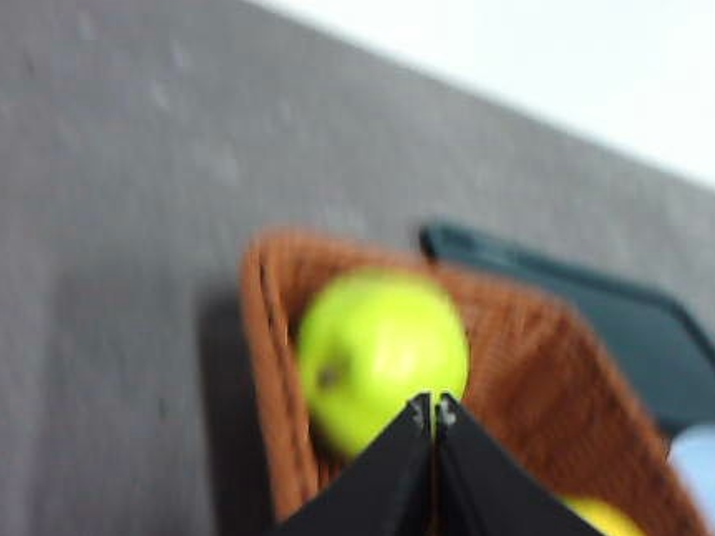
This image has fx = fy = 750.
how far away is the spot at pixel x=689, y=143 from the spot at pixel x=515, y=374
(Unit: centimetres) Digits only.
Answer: 71.1
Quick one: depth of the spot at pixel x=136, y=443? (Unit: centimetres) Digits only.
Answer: 29.5
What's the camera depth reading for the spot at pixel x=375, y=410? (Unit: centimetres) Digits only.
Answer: 27.3
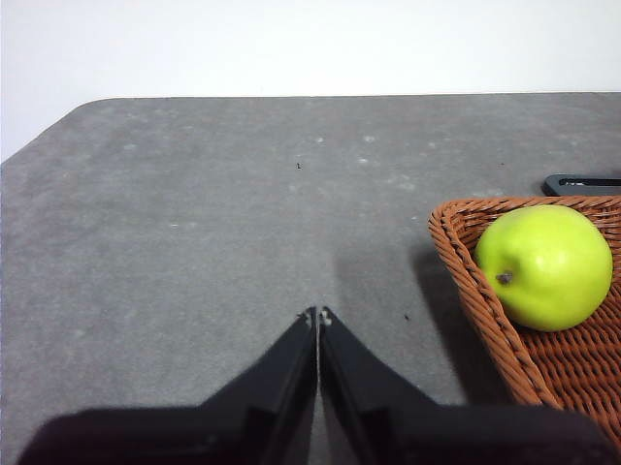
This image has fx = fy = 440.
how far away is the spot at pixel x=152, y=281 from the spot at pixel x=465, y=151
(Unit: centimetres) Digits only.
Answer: 39.7
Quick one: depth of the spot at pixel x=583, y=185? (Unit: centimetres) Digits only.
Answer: 45.7
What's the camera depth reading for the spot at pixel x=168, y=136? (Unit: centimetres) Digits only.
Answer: 58.3
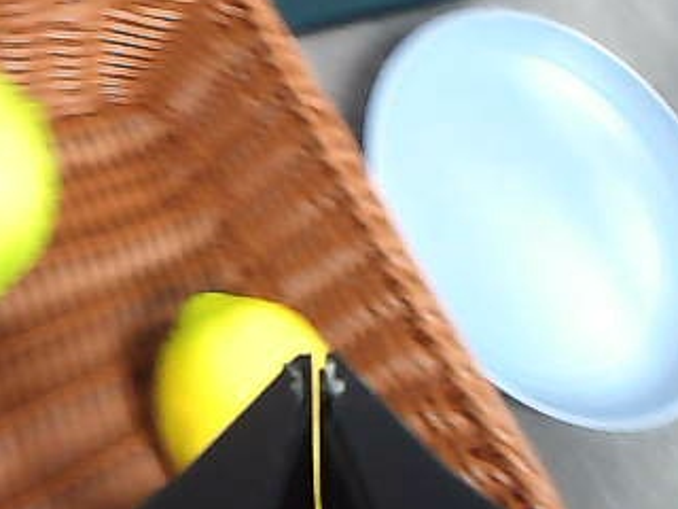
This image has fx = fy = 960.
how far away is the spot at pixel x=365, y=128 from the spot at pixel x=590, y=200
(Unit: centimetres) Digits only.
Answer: 12.5
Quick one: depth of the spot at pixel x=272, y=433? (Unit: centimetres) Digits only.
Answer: 10.6
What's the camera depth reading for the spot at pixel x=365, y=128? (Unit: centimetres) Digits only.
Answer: 42.2
